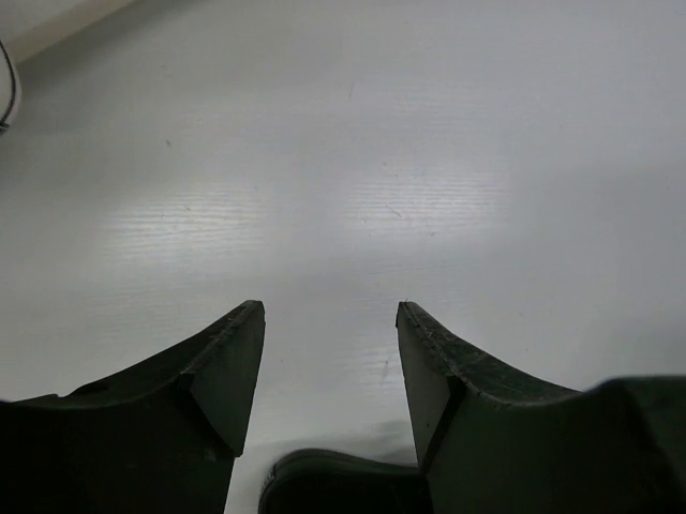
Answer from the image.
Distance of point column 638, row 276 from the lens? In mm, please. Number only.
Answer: 331
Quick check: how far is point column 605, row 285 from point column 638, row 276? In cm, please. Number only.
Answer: 3.1
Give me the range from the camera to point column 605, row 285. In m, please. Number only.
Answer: 0.327
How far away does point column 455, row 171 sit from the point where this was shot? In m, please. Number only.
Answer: 0.305
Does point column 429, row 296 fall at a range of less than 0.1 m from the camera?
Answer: no
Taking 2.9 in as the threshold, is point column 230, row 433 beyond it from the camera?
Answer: yes
